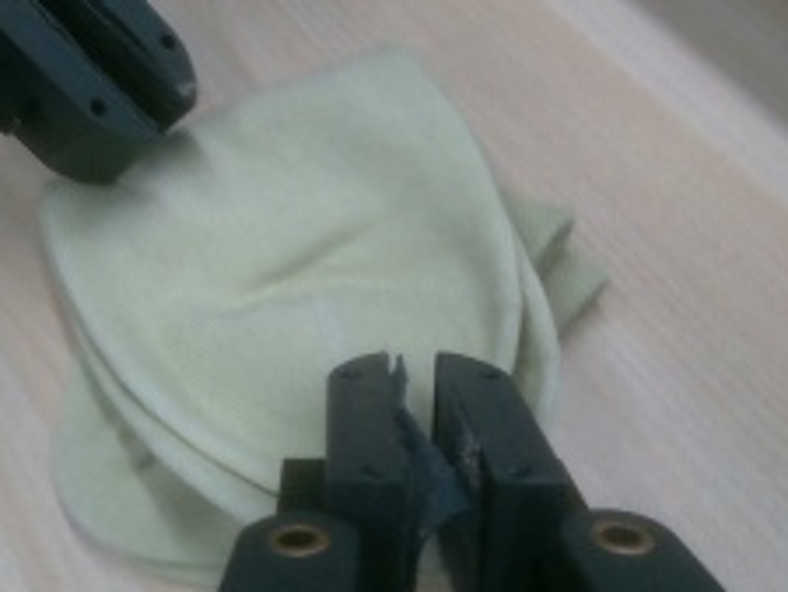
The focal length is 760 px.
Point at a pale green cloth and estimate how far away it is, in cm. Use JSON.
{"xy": [309, 239], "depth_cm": 13.4}
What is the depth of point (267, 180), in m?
0.143
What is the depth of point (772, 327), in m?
0.140
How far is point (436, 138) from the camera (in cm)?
13.6
